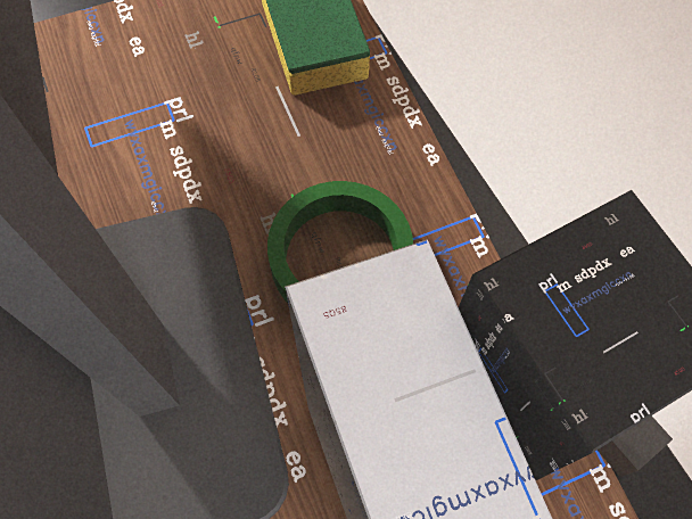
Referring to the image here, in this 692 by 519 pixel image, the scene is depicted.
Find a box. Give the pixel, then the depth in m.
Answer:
(595, 331), 0.242 m

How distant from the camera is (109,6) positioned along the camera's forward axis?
59.8 centimetres

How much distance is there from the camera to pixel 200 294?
488 millimetres

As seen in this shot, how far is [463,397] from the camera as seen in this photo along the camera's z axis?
255 mm

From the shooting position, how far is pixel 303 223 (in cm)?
52.0

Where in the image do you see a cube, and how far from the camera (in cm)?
[635,446], 42.8 cm

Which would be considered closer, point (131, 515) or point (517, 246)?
point (131, 515)

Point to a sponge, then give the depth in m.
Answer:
[314,26], 0.552 m

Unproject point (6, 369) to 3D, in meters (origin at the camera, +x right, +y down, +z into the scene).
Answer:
(-0.122, 0.039, 0.266)

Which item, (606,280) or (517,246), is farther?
(517,246)

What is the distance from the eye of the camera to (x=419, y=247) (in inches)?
10.99

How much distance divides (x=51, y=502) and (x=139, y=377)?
0.117m

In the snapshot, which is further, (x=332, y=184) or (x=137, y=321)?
(x=332, y=184)

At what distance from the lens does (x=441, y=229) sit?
52.0 centimetres

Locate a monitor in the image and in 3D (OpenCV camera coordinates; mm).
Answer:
[59,330], at (-119, 30, 307)

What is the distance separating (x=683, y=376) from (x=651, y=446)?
0.718 ft

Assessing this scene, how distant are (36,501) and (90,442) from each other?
84 millimetres

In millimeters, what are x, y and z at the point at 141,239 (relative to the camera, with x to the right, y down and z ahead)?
(-139, -14, 504)

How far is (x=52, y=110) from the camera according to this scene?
558mm

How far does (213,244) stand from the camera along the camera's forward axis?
0.503 meters

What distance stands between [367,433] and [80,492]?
0.454 ft
